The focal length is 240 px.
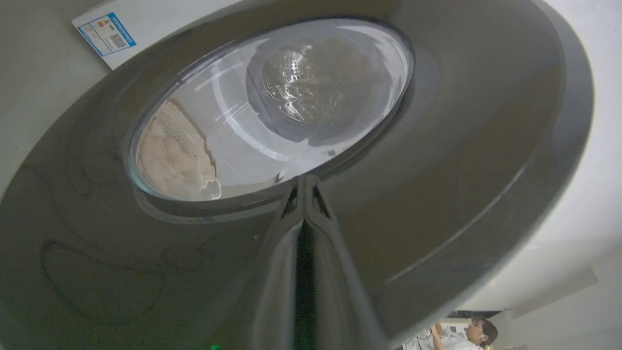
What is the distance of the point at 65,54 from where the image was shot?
0.458m

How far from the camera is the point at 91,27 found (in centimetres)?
49.6

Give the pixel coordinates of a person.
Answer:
(470, 333)

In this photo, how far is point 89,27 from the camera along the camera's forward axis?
49.4 cm

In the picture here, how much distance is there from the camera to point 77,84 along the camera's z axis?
482 mm
